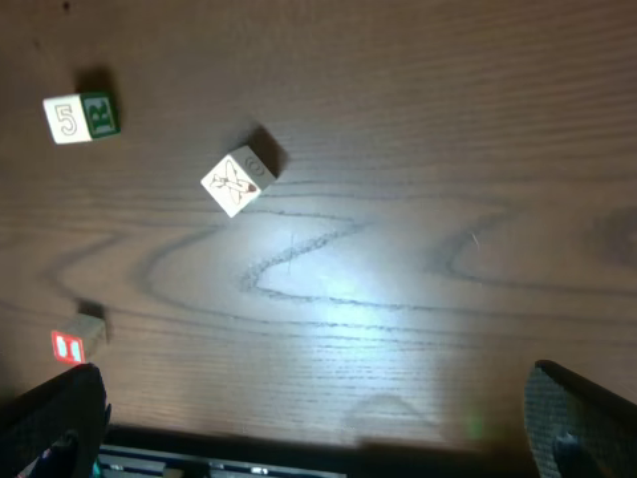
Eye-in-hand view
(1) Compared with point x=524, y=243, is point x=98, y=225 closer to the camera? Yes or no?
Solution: no
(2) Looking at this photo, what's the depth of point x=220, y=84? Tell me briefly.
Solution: The range from the camera to point x=220, y=84 is 27.4 centimetres.
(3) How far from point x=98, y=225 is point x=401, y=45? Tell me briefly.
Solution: In the real scene, point x=401, y=45 and point x=98, y=225 are separated by 26.2 centimetres, point to point.
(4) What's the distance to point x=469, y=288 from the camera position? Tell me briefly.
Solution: Point x=469, y=288 appears at a camera distance of 28.5 centimetres.
